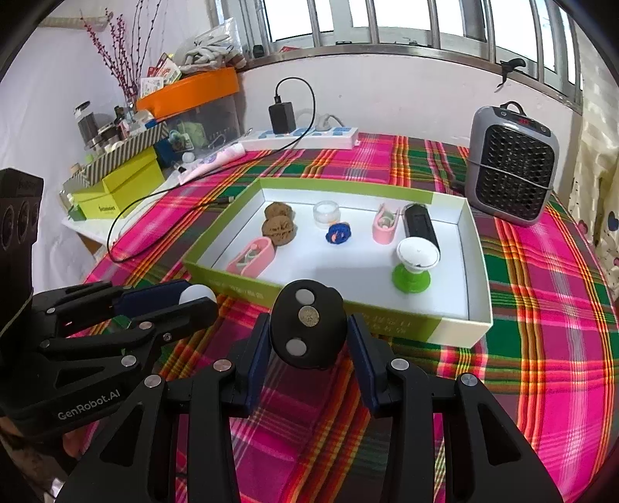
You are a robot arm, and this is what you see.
Query: Can you tell me whether the spot at [267, 72] or the spot at [455, 225] is closer to the camera? Answer in JSON.
Result: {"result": "spot at [455, 225]"}
Query: Say the depth of the spot at [145, 349]. Use inches. Answer in JSON.
Result: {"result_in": 3.3}
Query: How far off is the spot at [171, 189] from the spot at [312, 141] in inches? Answer in JSON.
Result: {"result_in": 11.3}
Query: whats closer to the camera the spot at [292, 71] or the spot at [171, 189]
Answer in JSON.
Result: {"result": "spot at [171, 189]"}
Query: Give me the range from the camera to the spot at [312, 141]. Use inches. Answer in JSON.
Result: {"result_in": 16.3}
Query: Estimate how far from the lens the spot at [446, 328] is. Use inches. Answer in JSON.
Result: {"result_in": 4.9}
Query: What is the direct line distance between the spot at [292, 71] and the spot at [267, 72] in inches? Answer in JSON.
Result: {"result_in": 2.7}
